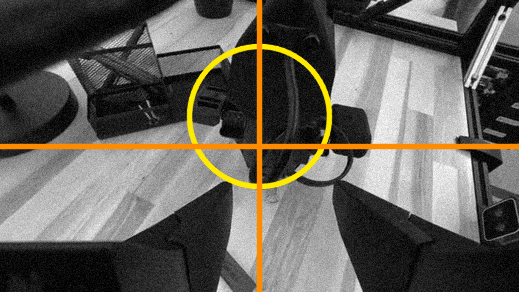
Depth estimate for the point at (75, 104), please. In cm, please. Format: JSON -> {"answer_cm": 38.3}
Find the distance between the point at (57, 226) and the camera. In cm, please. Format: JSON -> {"answer_cm": 28.2}
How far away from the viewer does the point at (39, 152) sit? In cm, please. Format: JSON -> {"answer_cm": 33.8}
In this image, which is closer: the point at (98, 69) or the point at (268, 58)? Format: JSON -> {"answer": "point at (268, 58)"}
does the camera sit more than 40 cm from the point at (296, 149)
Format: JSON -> {"answer": false}
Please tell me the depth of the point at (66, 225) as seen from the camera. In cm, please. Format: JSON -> {"answer_cm": 28.4}
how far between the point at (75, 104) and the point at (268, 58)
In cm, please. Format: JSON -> {"answer_cm": 36.9}
